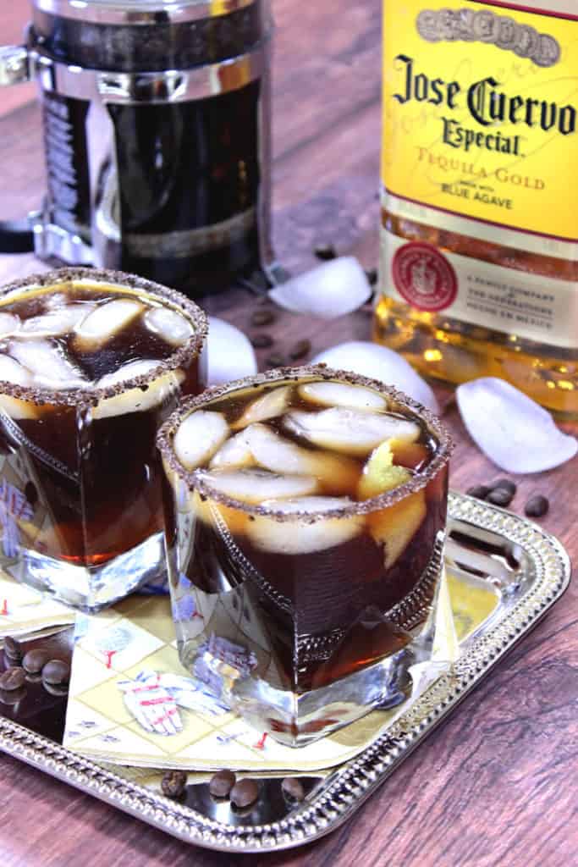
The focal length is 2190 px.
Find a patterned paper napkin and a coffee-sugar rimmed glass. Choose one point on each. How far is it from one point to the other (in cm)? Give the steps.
Patterned paper napkin: pixel (210, 726), depth ≈ 67.8 cm
Coffee-sugar rimmed glass: pixel (303, 545), depth ≈ 63.8 cm
Gap across the image ≈ 6.5 cm
Depth gap = 67.8 - 63.8 = 4.0 cm
Straight-line distance = sqrt(gap across the image^2 + depth gap^2) = sqrt(6.5^2 + 4.0^2) = 7.6 cm
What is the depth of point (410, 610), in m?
0.680
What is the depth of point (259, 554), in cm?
64.4
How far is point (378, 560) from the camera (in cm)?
65.3
